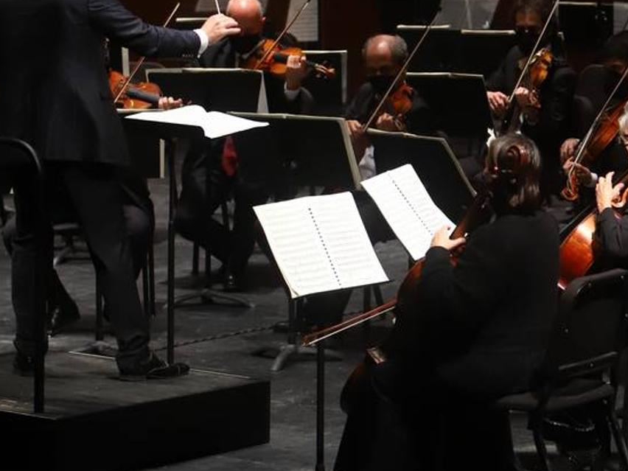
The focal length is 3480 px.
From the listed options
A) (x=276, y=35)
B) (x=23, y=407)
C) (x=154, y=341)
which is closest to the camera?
(x=23, y=407)

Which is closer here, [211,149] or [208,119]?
[208,119]

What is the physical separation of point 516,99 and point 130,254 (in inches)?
204

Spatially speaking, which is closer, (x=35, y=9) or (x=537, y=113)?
(x=35, y=9)

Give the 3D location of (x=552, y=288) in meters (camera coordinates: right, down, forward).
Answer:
(0.59, 0.13, 8.59)

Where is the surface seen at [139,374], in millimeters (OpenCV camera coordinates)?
(-520, 416, 10388)

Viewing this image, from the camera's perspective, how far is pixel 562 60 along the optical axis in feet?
51.5

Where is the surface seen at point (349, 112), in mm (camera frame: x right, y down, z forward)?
(144, -506, 14293)

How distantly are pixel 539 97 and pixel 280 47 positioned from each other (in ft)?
3.92

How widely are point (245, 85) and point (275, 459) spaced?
3.70 metres

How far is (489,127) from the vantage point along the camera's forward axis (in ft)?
48.5

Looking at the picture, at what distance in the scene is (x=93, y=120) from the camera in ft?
32.1

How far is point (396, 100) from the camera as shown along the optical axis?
45.9 feet

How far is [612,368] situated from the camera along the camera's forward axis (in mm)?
9101

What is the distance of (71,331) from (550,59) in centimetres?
308

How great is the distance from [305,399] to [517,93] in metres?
3.85

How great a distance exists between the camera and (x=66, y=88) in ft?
32.0

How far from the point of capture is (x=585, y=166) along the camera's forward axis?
13112 mm

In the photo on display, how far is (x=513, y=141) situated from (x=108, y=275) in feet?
6.40

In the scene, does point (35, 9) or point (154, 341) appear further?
point (154, 341)

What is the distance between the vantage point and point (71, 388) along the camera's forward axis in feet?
33.0

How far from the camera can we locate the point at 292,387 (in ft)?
39.1

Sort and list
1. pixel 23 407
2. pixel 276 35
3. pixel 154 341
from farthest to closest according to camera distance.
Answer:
pixel 276 35
pixel 154 341
pixel 23 407
